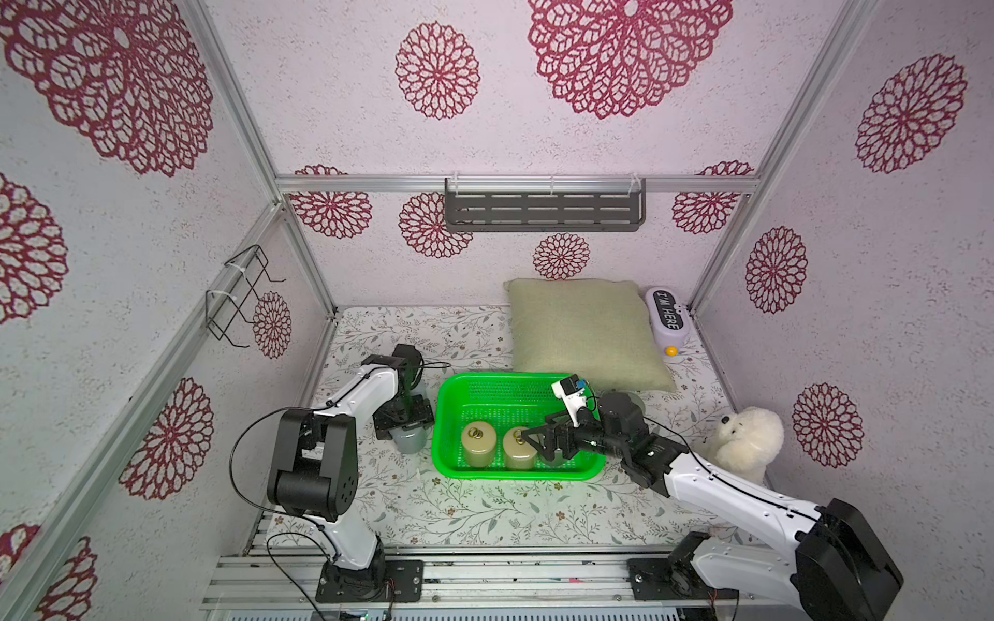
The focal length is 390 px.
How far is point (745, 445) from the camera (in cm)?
72.9
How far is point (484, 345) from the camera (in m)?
1.15
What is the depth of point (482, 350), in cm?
113.9
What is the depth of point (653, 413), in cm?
100.4
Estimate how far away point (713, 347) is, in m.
1.20
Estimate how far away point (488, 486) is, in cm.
87.8
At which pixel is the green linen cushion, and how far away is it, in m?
(597, 328), 1.009 m
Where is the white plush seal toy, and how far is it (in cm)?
(745, 441), 74.0 cm
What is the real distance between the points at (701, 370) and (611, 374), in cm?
31.6
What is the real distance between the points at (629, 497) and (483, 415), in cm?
39.0
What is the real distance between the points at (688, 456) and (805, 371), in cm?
47.8
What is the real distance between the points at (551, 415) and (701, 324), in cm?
74.3
